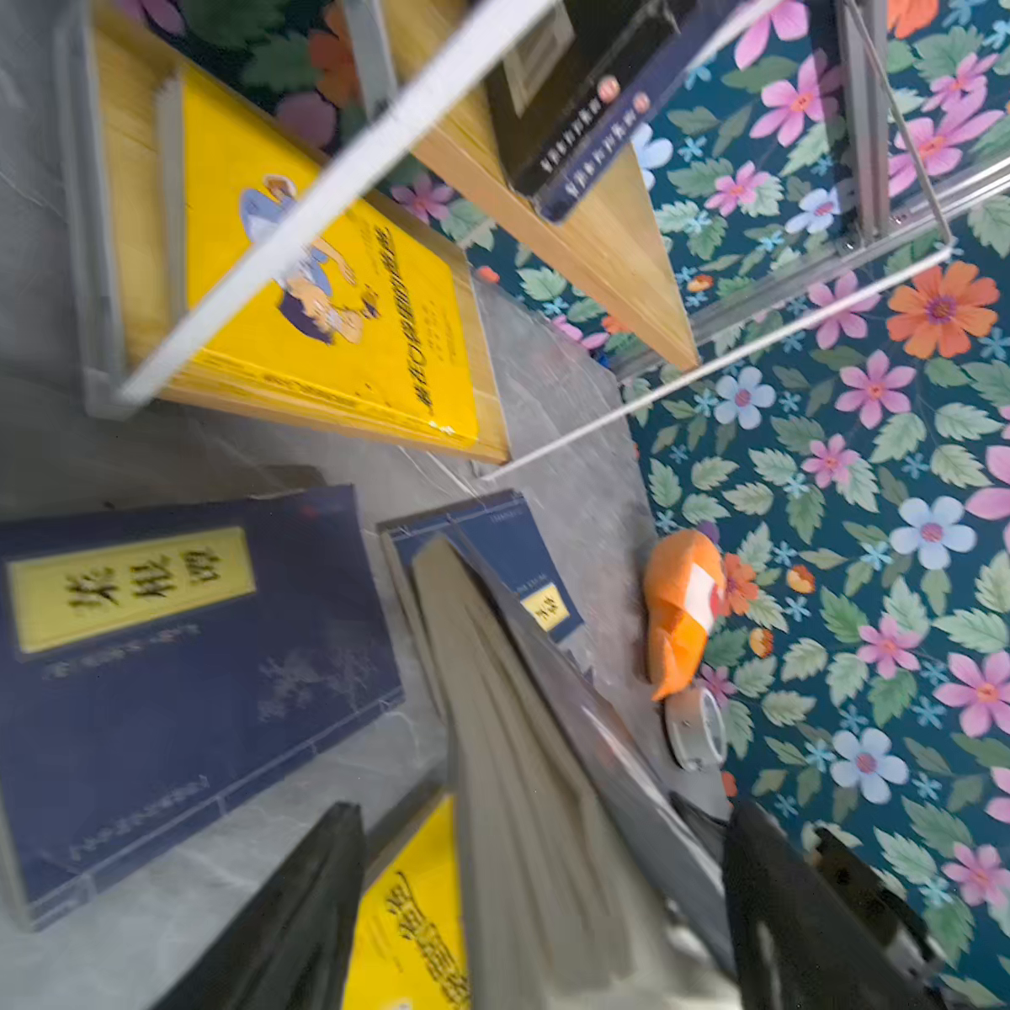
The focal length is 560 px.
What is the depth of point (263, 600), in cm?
28.2
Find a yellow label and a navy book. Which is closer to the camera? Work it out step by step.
Yellow label: at (84, 594), depth ≈ 21.7 cm
Navy book: at (168, 646), depth ≈ 24.1 cm
Comparison: 21.7 < 24.1
Closer: yellow label
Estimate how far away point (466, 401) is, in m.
0.43
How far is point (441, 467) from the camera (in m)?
0.46
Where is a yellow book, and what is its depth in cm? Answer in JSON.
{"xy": [348, 334], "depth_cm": 33.9}
